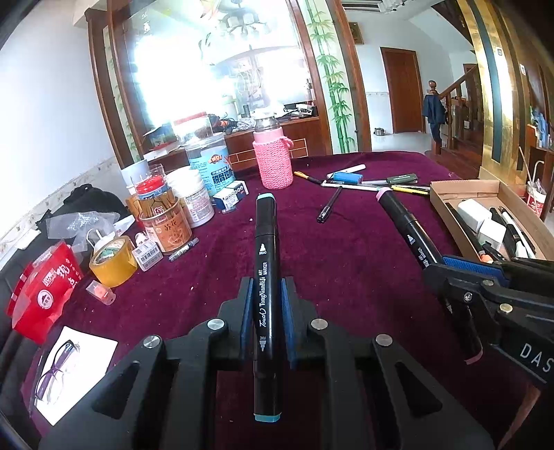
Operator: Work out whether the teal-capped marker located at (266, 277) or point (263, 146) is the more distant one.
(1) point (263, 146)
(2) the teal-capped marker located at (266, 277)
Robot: 1
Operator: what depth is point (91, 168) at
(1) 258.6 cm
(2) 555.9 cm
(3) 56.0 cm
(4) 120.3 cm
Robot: 4
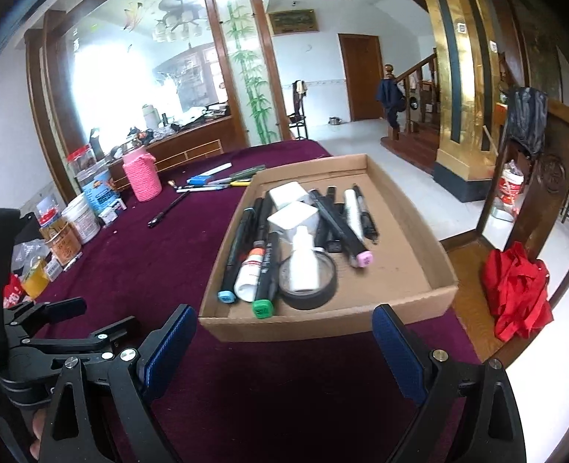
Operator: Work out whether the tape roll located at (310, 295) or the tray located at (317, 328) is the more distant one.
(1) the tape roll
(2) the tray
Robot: 1
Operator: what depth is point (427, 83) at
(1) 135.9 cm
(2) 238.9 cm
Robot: 2
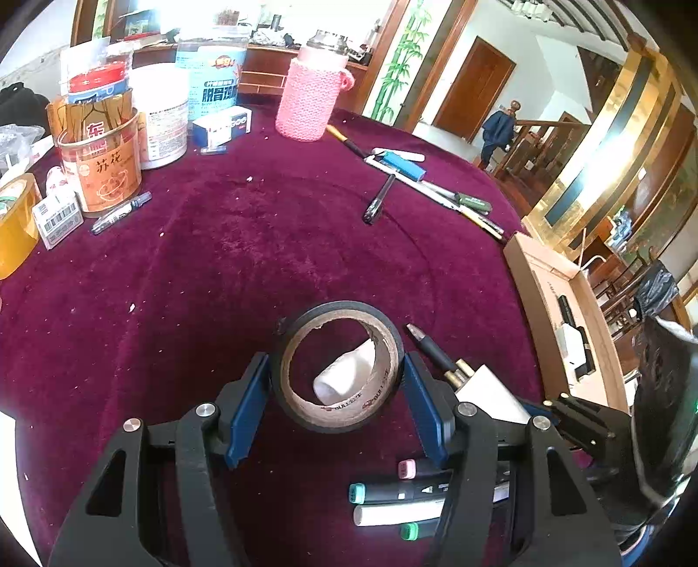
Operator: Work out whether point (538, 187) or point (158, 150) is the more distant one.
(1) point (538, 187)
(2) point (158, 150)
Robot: 1
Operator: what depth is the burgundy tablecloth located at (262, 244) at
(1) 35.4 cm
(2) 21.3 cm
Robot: 2
